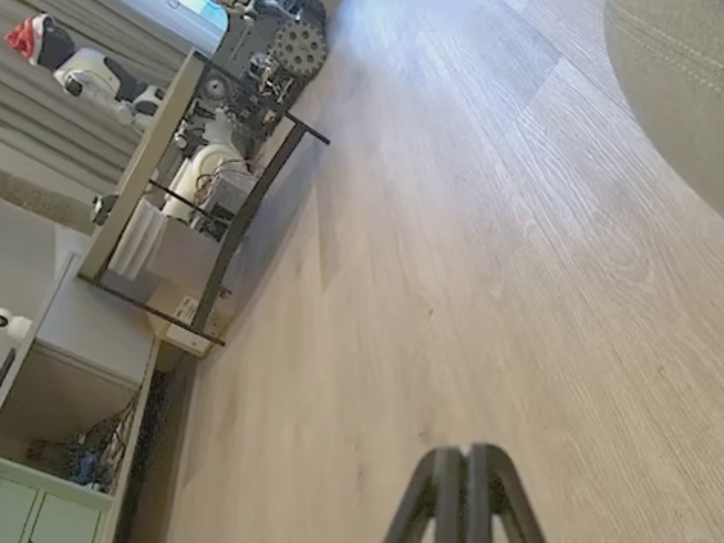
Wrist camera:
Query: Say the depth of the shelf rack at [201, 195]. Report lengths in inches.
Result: 117.2 in.
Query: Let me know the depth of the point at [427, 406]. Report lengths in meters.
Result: 1.104 m.
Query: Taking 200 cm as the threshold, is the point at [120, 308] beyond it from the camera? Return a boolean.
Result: True
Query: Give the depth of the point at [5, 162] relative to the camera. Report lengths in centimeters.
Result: 324.8 cm.
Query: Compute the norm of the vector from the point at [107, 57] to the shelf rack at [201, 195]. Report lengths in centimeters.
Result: 89.5 cm.
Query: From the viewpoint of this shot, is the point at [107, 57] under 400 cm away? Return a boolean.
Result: True
